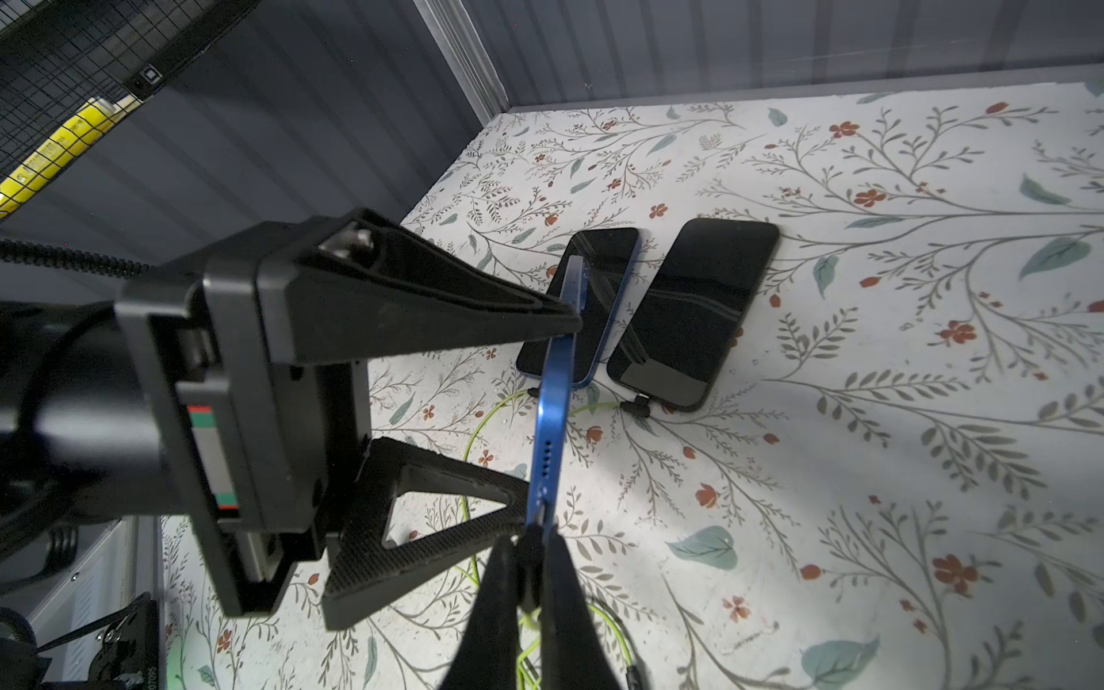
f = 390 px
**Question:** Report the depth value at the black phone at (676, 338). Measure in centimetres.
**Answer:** 26.9

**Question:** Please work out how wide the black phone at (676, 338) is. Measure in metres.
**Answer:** 0.070

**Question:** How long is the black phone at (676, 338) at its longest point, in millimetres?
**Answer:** 148

